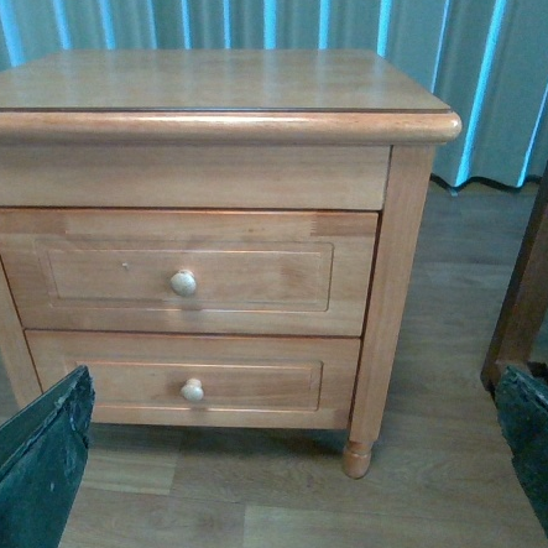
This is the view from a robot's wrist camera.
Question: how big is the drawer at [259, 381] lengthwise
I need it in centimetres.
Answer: 37

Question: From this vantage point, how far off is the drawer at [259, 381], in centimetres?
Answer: 57

